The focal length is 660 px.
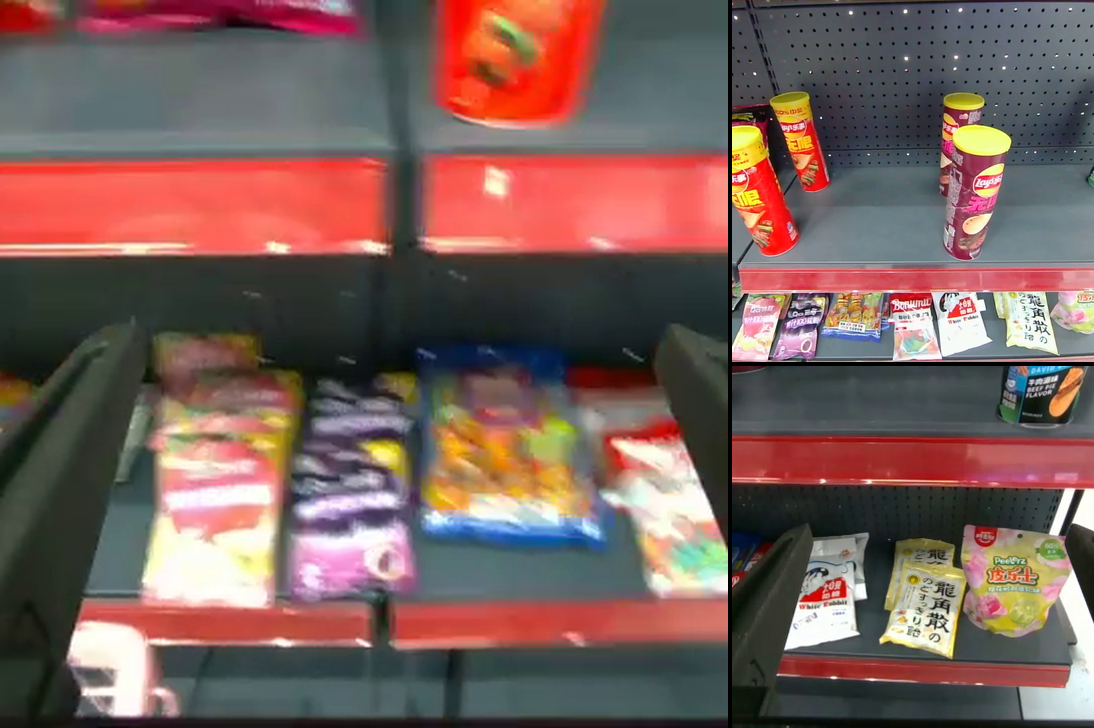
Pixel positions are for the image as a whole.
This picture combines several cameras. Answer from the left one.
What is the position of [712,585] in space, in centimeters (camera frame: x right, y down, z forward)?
(30.1, 19.2, 56.4)

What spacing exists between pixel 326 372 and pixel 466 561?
0.894ft

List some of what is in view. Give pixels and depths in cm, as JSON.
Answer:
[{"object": "red can", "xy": [520, 57], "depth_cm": 27.7}]

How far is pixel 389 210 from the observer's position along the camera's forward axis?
0.935 ft

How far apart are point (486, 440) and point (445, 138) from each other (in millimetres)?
405

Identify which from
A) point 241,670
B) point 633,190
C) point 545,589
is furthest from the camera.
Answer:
point 241,670

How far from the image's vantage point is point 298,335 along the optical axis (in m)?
0.730

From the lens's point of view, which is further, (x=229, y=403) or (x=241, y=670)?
(x=241, y=670)

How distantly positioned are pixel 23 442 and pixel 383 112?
259 millimetres

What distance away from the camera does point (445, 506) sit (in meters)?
0.589

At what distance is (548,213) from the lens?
282 millimetres

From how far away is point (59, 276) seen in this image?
0.666 meters

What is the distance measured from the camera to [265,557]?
1.883 feet

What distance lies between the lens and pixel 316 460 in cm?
65.1

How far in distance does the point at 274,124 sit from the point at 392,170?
60 millimetres

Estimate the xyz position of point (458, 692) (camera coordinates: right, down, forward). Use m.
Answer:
(0.128, 0.449, 0.885)

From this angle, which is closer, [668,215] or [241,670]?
[668,215]

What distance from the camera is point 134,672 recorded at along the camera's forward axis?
315 mm
